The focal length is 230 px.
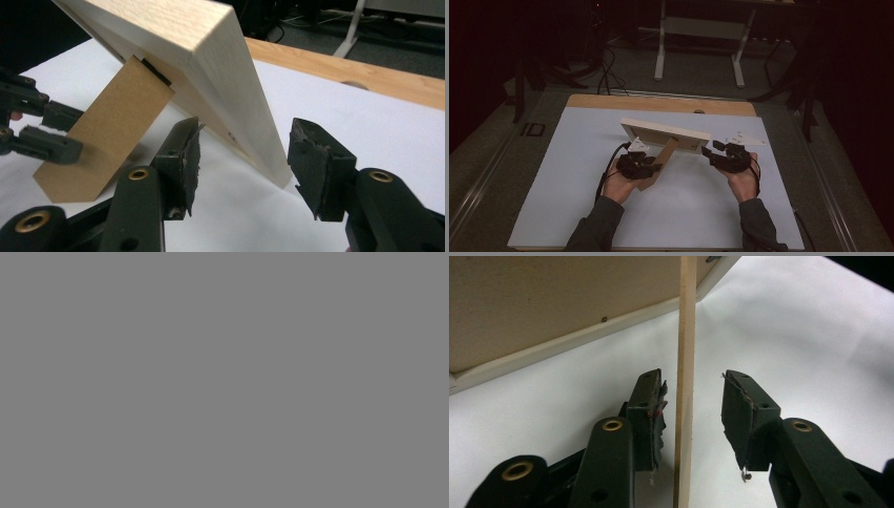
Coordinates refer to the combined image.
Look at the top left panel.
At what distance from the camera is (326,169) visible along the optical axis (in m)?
0.07

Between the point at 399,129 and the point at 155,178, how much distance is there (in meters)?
0.30

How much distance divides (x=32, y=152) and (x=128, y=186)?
0.16m

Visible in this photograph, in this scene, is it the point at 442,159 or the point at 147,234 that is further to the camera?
the point at 442,159

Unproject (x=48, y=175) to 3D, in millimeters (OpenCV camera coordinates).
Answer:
(-165, 48, 216)

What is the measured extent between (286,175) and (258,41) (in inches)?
13.74

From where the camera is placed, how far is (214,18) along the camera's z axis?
0.07m

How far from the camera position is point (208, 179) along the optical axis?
0.807ft

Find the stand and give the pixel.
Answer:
(105, 131)

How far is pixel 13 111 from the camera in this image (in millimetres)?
195

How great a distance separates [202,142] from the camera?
0.28 m

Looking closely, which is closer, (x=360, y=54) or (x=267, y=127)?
(x=267, y=127)

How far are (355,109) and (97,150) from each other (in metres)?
0.30

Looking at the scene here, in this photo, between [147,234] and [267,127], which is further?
[267,127]

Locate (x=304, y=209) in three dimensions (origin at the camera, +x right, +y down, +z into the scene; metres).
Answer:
(0.078, 0.079, 0.214)

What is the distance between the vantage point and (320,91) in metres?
0.33

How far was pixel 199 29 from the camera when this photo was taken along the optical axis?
0.07 metres

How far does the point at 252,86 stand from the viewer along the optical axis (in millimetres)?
101
